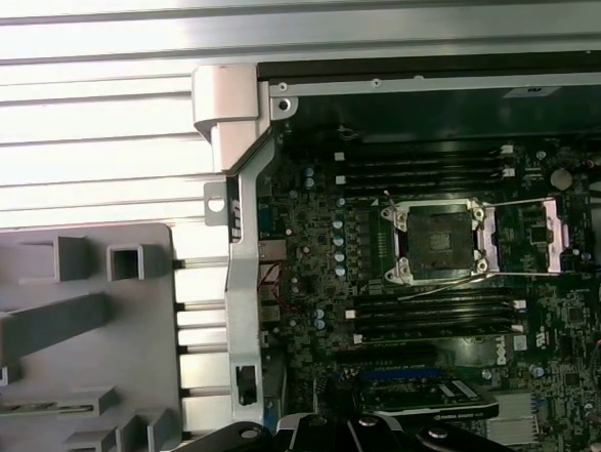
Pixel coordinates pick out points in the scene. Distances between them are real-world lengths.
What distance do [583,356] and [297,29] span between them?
1.316ft

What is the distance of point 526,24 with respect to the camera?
388 mm

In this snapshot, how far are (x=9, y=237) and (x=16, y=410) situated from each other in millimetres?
154

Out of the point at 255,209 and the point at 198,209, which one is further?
the point at 198,209

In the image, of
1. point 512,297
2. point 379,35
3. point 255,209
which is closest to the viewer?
point 255,209

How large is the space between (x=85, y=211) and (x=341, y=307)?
254 millimetres

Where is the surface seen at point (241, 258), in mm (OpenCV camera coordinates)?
(-32, 18, 223)

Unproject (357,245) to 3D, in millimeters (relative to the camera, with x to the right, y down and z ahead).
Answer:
(51, 17, 358)

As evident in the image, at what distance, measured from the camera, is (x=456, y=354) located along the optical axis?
35.5 centimetres

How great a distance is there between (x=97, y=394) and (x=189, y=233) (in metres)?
0.16

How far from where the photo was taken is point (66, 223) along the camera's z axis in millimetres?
383

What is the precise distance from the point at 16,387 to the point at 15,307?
7.3cm

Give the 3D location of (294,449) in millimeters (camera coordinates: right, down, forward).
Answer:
(-1, 55, 98)

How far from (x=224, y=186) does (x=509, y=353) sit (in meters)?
0.29

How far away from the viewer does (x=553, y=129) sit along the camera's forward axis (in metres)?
0.35

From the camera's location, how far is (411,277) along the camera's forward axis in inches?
14.08

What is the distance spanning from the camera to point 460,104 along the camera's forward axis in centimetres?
24.9

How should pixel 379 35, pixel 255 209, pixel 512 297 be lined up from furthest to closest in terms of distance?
pixel 379 35, pixel 512 297, pixel 255 209

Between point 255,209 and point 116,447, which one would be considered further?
point 116,447

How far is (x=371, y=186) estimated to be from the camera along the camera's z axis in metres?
0.36

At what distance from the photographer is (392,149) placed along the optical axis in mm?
363

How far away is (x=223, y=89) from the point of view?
0.21 meters
